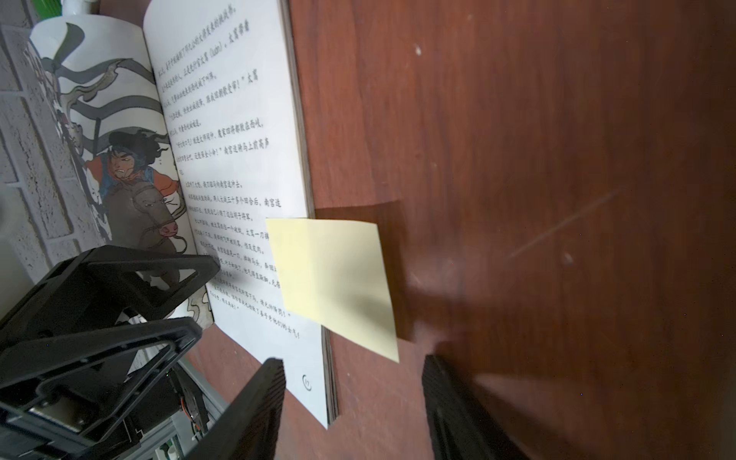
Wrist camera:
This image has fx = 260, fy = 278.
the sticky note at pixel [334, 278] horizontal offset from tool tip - 1.1 cm to the left
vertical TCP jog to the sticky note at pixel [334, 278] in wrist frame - 1.7 cm up
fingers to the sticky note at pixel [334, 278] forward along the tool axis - 3.2 cm
